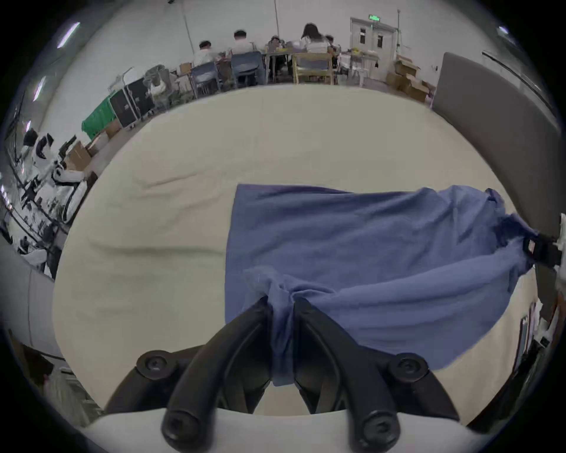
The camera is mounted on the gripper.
[request] Is the camera more than 9.3 cm away from point (271, 248)? Yes or no?
[reply] yes
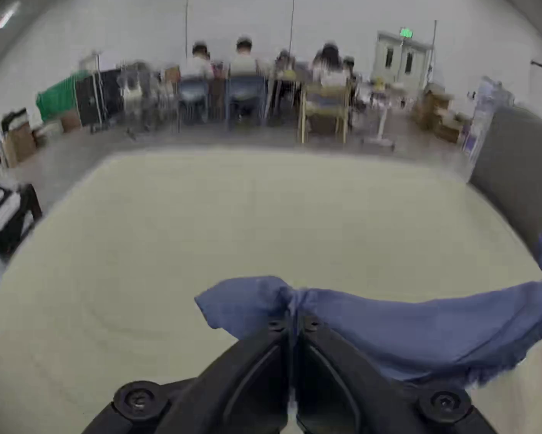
[request] Is the camera more than 100 cm away from point (376, 150)? Yes or no?
[reply] yes
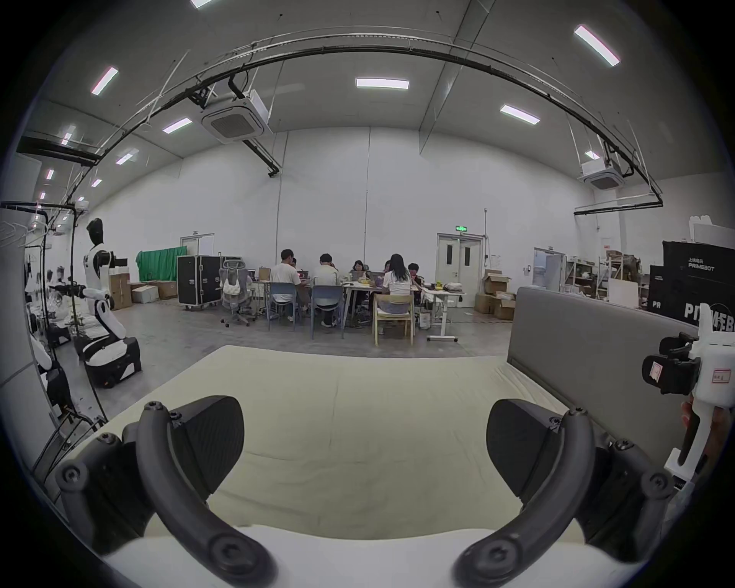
[request] Is the camera more than 40 cm away from point (257, 403)? Yes or no?
[reply] yes
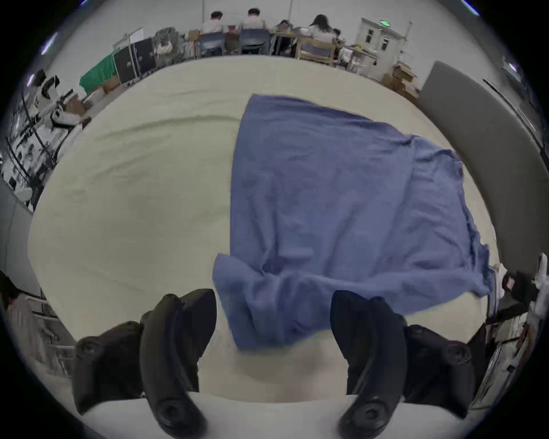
[request] Is the camera more than 30 cm away from point (137, 202)? Yes or no?
[reply] no
